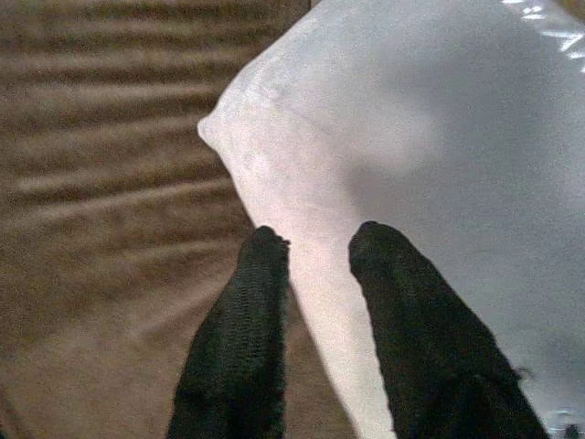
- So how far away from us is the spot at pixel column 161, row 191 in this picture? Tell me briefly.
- It's about 35.0 centimeters away.
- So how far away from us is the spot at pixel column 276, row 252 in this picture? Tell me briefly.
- It's about 8.6 centimeters away.
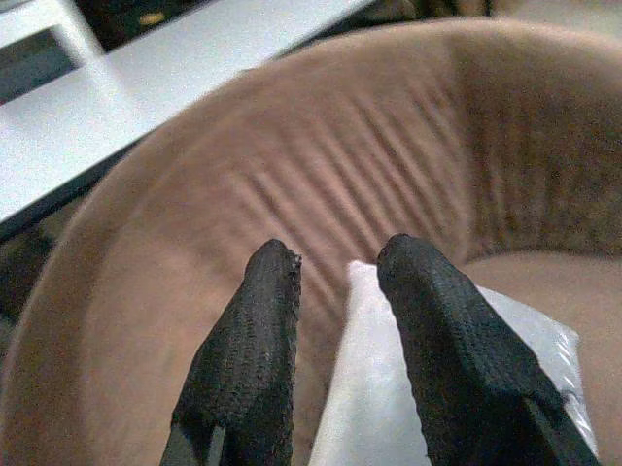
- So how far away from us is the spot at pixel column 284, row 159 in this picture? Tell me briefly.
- It's about 48.3 centimeters away.
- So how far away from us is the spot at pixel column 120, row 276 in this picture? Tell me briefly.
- It's about 36.6 centimeters away.
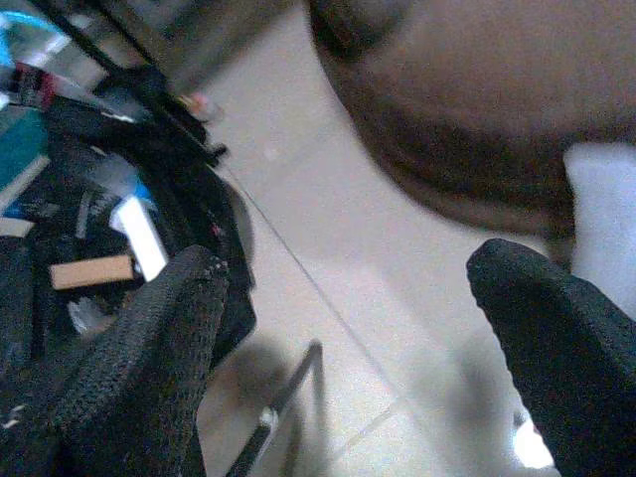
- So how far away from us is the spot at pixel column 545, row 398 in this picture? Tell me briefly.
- It's about 7.6 centimeters away.
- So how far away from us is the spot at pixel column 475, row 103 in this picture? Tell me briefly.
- It's about 41.9 centimeters away.
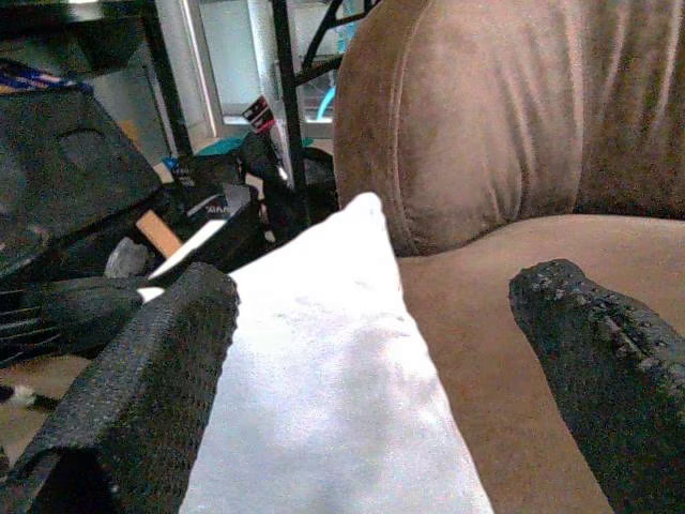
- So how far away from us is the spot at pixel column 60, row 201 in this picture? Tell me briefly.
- It's about 102.4 centimeters away.
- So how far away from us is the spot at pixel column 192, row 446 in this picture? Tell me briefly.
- It's about 7.8 centimeters away.
